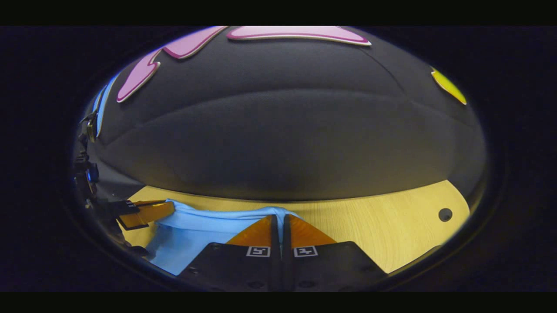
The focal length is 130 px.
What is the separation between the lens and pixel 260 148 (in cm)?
17.2

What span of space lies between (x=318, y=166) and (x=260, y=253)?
0.157m

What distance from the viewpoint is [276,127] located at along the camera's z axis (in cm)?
14.5

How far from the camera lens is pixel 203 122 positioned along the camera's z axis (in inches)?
5.52

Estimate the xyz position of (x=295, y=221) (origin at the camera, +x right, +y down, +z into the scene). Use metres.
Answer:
(0.017, 0.064, 0.123)

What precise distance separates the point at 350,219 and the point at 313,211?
79mm

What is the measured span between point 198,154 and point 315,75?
8.28 inches

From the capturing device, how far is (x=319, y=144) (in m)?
0.159

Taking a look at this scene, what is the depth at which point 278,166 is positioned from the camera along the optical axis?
197 millimetres

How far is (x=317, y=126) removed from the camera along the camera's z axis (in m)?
0.139

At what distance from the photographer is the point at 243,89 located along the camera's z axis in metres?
0.110

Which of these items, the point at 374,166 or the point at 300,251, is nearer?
the point at 300,251

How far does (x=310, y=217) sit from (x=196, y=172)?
247 mm

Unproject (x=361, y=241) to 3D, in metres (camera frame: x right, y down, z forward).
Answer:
(0.142, 0.145, 0.149)

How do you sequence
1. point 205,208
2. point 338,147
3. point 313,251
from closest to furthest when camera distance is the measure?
point 313,251
point 338,147
point 205,208

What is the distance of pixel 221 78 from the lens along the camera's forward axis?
0.094 meters

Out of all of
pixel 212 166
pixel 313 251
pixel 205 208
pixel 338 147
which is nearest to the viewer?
pixel 313 251

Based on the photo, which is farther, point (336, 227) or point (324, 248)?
point (336, 227)

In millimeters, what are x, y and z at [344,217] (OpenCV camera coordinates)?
(124, 108, 209)

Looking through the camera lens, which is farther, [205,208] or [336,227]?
[205,208]

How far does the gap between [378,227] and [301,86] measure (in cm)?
27.9

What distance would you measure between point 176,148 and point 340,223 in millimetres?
334

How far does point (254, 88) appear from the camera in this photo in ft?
0.357
